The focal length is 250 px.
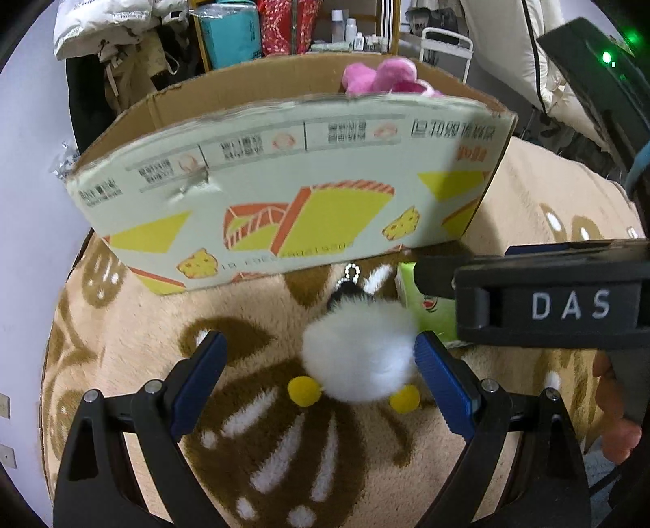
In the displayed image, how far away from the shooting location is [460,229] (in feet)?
0.554

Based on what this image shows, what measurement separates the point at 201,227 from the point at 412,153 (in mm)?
109

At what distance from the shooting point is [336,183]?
11.2cm

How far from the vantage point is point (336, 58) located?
0.540 ft

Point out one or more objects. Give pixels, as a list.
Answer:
- wooden shelves (396, 27)

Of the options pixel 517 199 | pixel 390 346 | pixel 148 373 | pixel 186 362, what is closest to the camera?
pixel 186 362

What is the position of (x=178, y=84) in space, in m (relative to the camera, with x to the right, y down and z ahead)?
(-0.123, -0.155, 0.147)

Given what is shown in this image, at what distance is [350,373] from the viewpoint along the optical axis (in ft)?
0.340

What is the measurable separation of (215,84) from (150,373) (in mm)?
233

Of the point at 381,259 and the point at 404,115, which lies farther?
the point at 381,259

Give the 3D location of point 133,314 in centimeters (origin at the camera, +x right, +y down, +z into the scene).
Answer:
(-15.4, 4.0, 15.9)

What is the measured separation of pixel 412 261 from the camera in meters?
0.176

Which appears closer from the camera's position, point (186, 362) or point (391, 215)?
point (186, 362)

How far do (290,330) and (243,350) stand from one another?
3.2cm

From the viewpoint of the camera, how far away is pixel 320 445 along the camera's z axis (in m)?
0.114

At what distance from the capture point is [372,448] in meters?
0.114

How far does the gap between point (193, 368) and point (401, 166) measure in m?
0.126

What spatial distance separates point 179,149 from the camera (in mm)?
76
